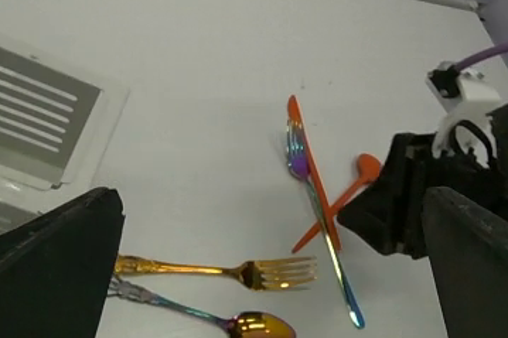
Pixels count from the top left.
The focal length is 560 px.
- If you're looking at the gold fork located at (218, 272) in the image and want to look at the white caddy located at (6, 112) next, which way do you shift your gaze, left or right? Answer in JSON.
- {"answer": "left"}
- Scanning the image from left to right, is the white caddy located at (6, 112) passed before the gold fork located at (218, 272)? Answer in JSON.
- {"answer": "yes"}
- If y coordinates were measured upward from the bottom edge of the photo, which of the white caddy located at (6, 112) or the gold fork located at (218, 272) would have the larger y? Answer in JSON.
- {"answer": "the white caddy"}
